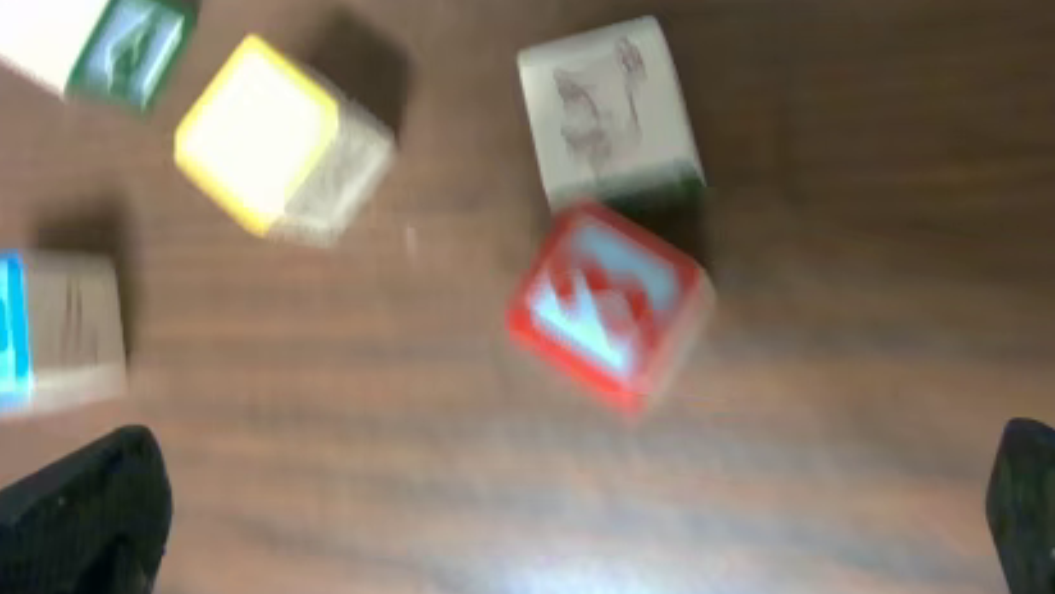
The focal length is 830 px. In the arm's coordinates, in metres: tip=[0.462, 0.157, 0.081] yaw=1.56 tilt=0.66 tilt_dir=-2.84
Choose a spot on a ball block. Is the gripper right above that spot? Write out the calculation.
Ball block: at (613, 300)
Spot straight below the gripper: (660, 432)
Gap right in the picture: about -0.004 m
Gap up in the picture: about 0.026 m
Picture right, in the arm's axes = (cos(yaw), sin(yaw)) = (cos(1.56), sin(1.56)) = (0.011, 1.000)
Picture up, in the arm's axes = (-sin(yaw), cos(yaw)) = (-1.000, 0.011)
Move = gap right * picture right + gap up * picture up = -0.004 * (0.011, 1.000) + 0.026 * (-1.000, 0.011) = (-0.026, -0.004) m
New position = tip + move = (0.462, 0.157) + (-0.026, -0.004) = (0.436, 0.153) m
Length of the move = sqrt((-0.026)^2 + (-0.004)^2) = 0.026 m
Lined up (within 0.02 m)? 0.026 >= 0.02, so no
